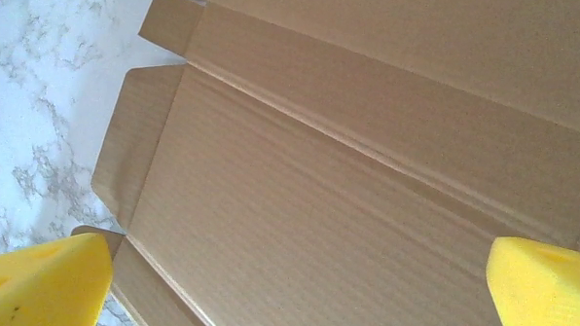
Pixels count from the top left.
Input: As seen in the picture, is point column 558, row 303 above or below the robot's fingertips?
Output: In the picture, point column 558, row 303 is below the robot's fingertips.
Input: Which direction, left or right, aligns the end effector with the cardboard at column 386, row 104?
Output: The lateral correction needed for the cardboard is to the right.
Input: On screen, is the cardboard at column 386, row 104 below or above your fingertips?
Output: The cardboard at column 386, row 104 appears above the fingertips in the image.
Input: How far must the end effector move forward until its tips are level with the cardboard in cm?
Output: The remaining forward travel before the fingers are even with the cardboard is 12.7cm.
